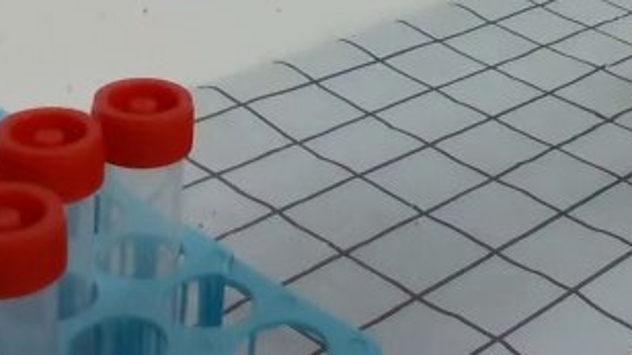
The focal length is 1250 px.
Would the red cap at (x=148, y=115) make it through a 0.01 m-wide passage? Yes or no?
no
